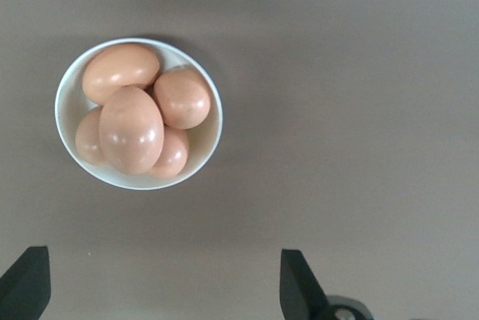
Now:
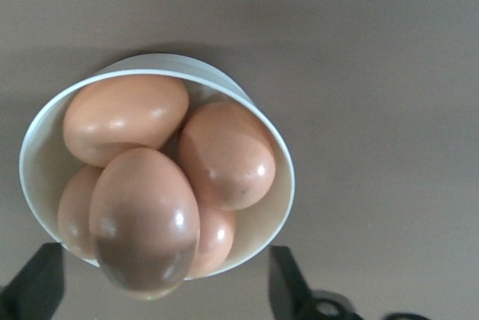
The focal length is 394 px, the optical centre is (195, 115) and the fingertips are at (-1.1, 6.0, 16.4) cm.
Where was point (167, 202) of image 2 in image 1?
[146, 117]
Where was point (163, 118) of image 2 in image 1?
[143, 75]
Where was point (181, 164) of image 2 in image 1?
[154, 98]
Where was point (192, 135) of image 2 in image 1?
[160, 82]
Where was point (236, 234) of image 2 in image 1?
[189, 156]
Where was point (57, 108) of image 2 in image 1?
[79, 67]
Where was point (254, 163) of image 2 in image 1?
[197, 97]
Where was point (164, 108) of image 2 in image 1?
[144, 68]
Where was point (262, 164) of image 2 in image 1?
[202, 99]
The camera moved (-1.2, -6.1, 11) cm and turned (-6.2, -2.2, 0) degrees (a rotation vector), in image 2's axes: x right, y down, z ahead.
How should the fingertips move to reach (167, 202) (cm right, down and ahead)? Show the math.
Match in image 1: (146, 117)
Lens distortion: small
Corrected for the turn = (146, 117) rotated by (6.2, 2.2, 0) degrees = (161, 74)
Disparity in y = 74 - 202 = -128 px
Pixels from centre = 74 - 115 = -41 px
Depth = (focal length * move down - pixels from centre * move ahead) / disparity = (394 * (-6.1) - (-41) * 11) / (-128) = (-2403.4 - (-451)) / (-128) = -1952.4 / (-128) = 15.3 cm
Right of the camera = (x - centre x) * depth / focal length = (167 - 195) * 15.3 / 394 = -1.1 cm
Down from the camera = (y - centre y) * depth / focal length = (202 - 115) * 15.3 / 394 = 3.4 cm
From the fingertips = (right, down, depth) - fingertips = (-1.1, 3.4, 15.3) - (-1.1, 6.0, 16.4) = (0.0, -2.6, -1.1) cm
Between the fingers? no
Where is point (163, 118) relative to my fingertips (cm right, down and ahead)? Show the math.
Match in image 1: (143, 75)
Lens distortion: small
Corrected for the turn = (143, 75) rotated by (6.2, 2.2, 0) degrees = (158, 32)
Disparity in y = 32 - 118 = -86 px
Pixels from centre = 32 - 115 = -83 px
Depth = (focal length * move down - pixels from centre * move ahead) / disparity = (394 * (-6.1) - (-83) * 11) / (-86) = (-2403.4 - (-913)) / (-86) = -1490.4 / (-86) = 17.3 cm
Right of the camera = (x - centre x) * depth / focal length = (163 - 195) * 17.3 / 394 = -1.4 cm
Down from the camera = (y - centre y) * depth / focal length = (118 - 115) * 17.3 / 394 = 0.1 cm
From the fingertips = (right, down, depth) - fingertips = (-1.4, 0.1, 17.3) - (-1.1, 6.0, 16.4) = (-0.3, -5.9, 0.9) cm
Between the fingers? no
